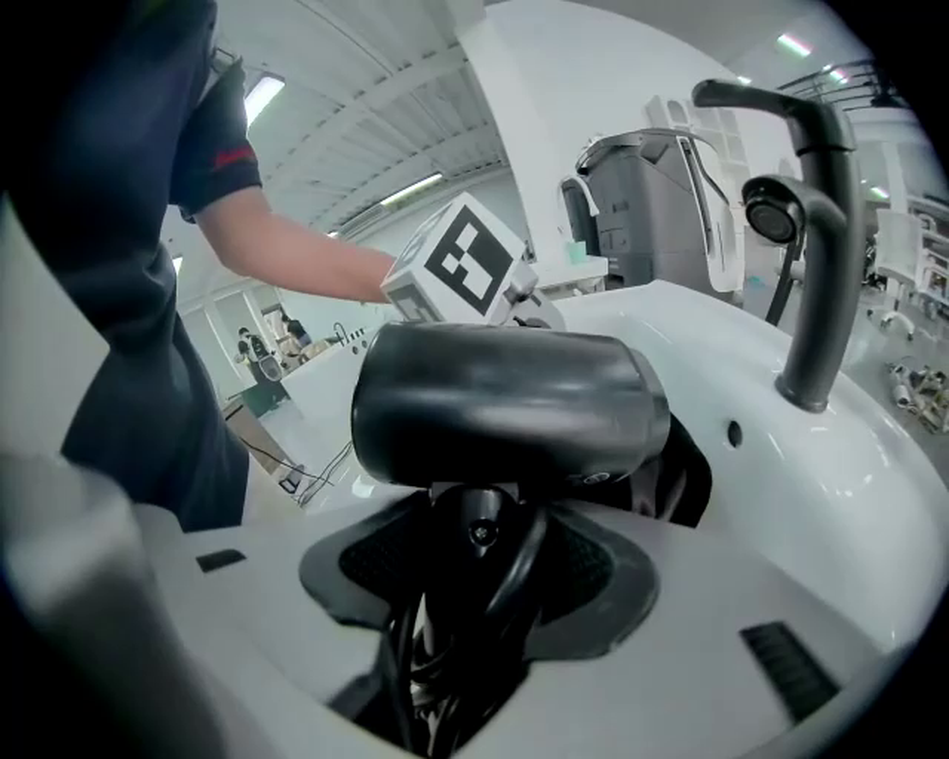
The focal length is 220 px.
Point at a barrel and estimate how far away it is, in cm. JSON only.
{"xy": [513, 400], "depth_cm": 8.0}
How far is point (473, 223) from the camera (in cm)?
11.8
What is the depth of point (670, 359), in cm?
19.0
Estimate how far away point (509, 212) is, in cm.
365.6
